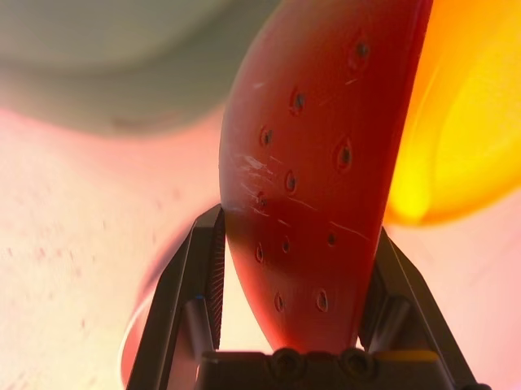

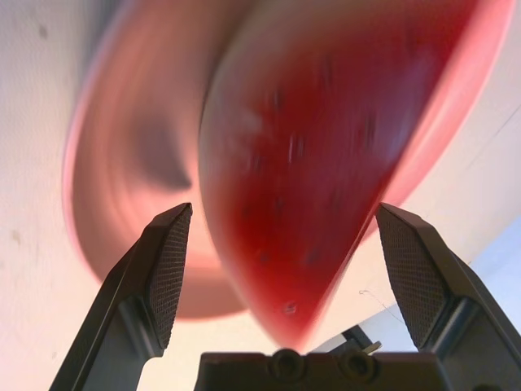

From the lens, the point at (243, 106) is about 11.1 cm away.
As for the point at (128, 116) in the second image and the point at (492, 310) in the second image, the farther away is the point at (128, 116) in the second image.
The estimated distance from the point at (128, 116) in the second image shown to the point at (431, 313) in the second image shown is 11.1 cm.
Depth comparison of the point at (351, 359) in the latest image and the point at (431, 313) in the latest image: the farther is the point at (431, 313) in the latest image.
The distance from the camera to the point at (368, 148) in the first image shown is 7.0 cm.
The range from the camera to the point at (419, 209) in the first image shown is 21.4 cm.
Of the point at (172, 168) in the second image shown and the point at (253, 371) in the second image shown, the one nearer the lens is the point at (253, 371) in the second image shown.
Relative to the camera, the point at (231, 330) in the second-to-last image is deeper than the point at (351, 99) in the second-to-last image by 16.1 cm.
